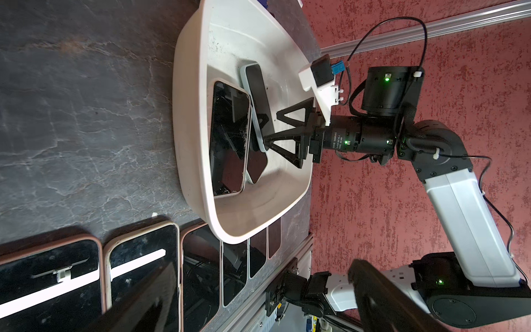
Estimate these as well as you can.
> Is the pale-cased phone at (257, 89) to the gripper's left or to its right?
left
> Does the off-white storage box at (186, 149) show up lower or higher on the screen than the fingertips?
higher
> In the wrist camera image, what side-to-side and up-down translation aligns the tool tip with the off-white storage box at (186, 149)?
left: 0.078 m, up: 0.015 m
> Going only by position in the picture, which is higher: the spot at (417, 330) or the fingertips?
the fingertips
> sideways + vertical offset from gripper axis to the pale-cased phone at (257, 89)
left: 0.011 m, up: 0.047 m
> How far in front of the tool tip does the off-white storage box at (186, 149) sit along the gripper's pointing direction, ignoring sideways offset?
0.113 m
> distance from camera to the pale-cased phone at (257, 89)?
0.354 m
